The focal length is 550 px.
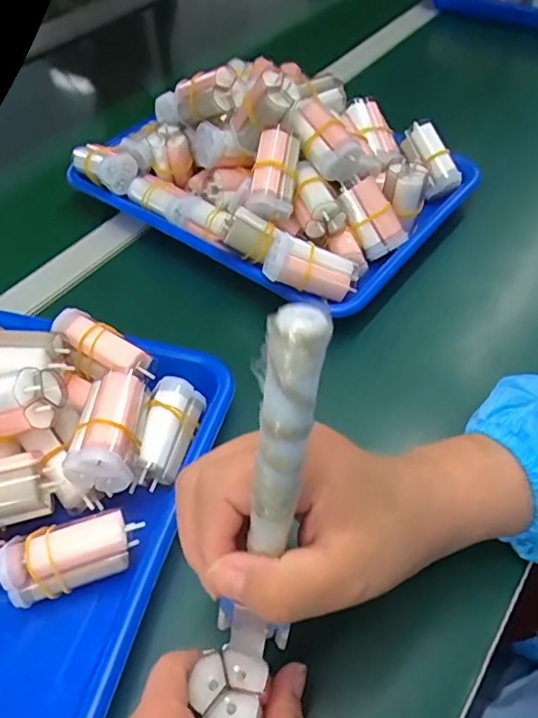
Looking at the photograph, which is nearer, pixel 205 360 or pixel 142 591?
pixel 142 591

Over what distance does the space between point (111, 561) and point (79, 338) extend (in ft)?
0.47

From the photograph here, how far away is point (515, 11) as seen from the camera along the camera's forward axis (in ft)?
2.77

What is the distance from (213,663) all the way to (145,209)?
378 mm

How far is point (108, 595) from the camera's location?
303 millimetres

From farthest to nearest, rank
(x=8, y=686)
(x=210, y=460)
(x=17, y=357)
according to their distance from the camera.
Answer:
1. (x=17, y=357)
2. (x=8, y=686)
3. (x=210, y=460)

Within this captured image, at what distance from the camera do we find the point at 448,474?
0.864 ft

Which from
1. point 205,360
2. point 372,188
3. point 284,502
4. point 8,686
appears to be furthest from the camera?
point 372,188

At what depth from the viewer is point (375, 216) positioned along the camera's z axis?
1.485 feet

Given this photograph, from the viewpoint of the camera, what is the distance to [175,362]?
1.258ft

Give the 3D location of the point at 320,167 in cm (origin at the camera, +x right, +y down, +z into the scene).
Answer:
(4.1, -15.2, 44.4)

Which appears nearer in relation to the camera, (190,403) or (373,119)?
(190,403)

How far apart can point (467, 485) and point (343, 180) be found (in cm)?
28.0

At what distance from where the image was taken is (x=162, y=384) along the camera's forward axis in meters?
0.36

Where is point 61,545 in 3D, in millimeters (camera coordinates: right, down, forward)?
(-110, 99, 293)

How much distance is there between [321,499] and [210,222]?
32.2 centimetres

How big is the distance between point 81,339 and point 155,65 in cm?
168.9

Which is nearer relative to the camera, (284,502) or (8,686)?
(284,502)

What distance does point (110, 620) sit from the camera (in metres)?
0.29

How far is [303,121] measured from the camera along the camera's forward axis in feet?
1.48

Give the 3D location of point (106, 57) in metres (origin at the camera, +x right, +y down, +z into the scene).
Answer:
(-0.529, -0.979, 1.806)

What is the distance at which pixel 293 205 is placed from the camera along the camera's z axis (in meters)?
0.45

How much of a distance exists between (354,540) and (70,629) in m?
0.18
